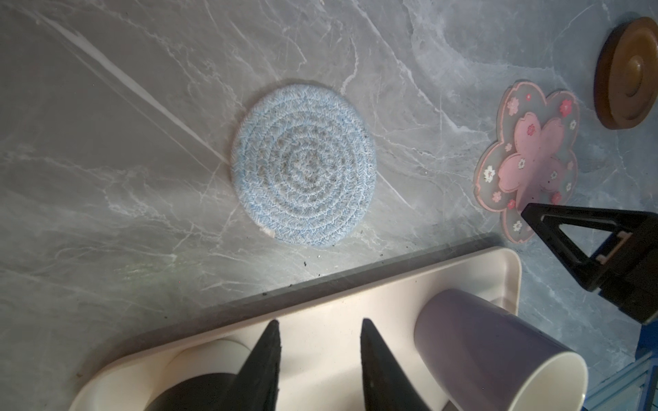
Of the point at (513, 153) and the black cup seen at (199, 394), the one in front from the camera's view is the black cup seen at (199, 394).
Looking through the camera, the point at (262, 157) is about fifteen centimetres away.
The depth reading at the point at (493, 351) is sixteen centimetres.
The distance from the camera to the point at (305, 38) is fifteen centimetres.
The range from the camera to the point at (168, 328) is sixteen centimetres.
